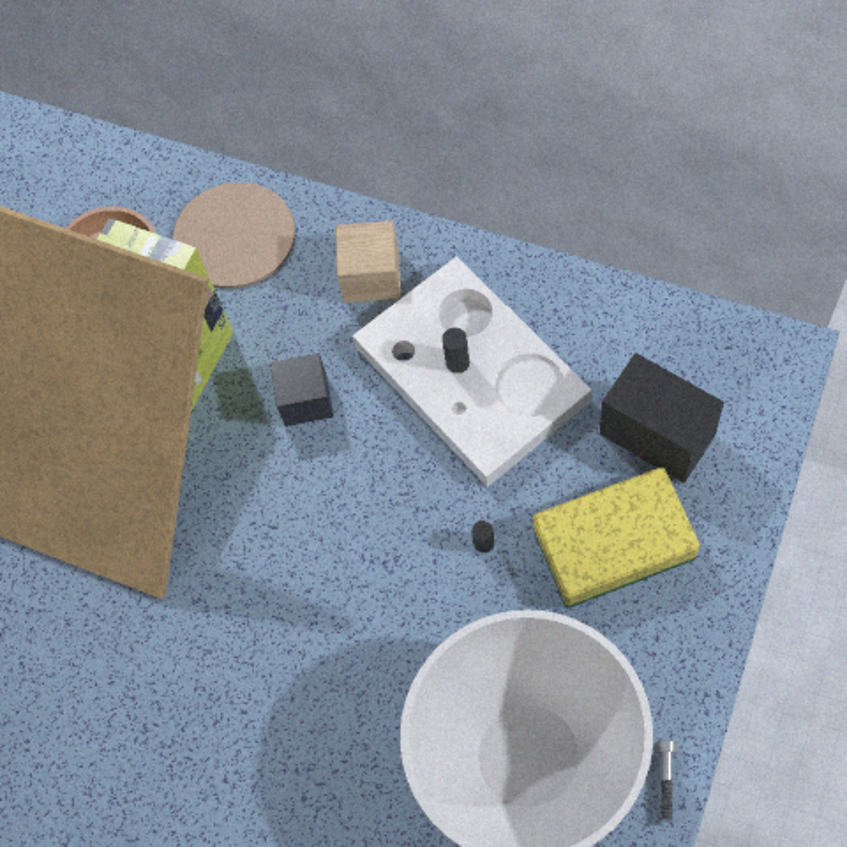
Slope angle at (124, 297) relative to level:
49 degrees
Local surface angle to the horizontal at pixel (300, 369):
0 degrees
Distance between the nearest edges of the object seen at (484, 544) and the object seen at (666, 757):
17.3 cm
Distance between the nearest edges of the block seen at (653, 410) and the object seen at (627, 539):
0.8 cm
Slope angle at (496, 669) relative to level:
54 degrees
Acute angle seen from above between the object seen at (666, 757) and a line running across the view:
86 degrees
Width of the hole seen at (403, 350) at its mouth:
1.7 cm
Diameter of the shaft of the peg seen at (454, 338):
1.8 cm
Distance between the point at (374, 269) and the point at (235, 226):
13.5 cm
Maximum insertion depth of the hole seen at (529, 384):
0.4 cm
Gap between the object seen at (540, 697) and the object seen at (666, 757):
2.8 cm
